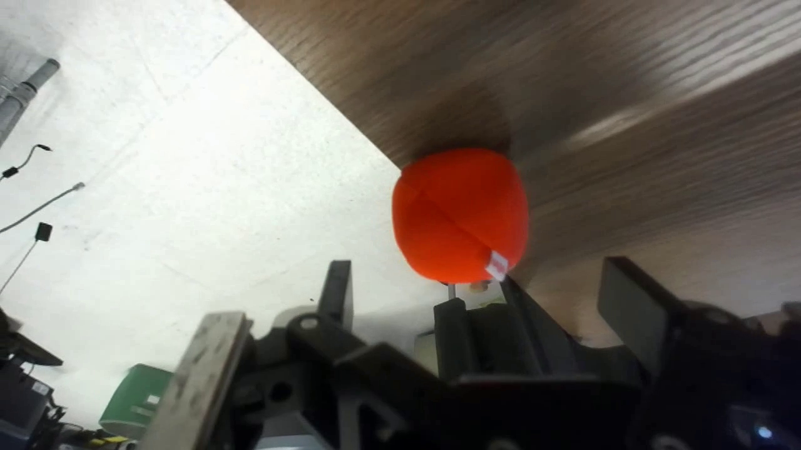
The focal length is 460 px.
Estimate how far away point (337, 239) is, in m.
1.433
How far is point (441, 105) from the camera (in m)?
0.168
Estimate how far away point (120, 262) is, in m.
1.647
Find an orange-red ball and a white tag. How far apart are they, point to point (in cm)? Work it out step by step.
Orange-red ball: pixel (457, 212), depth ≈ 15.3 cm
White tag: pixel (498, 264), depth ≈ 15.7 cm
Difference across the image ≈ 2.3 cm
Depth difference = 15.7 - 15.3 = 0.4 cm
Total distance = √(difference across the image² + depth difference²) = √(2.3² + 0.4²) = 2.3 cm
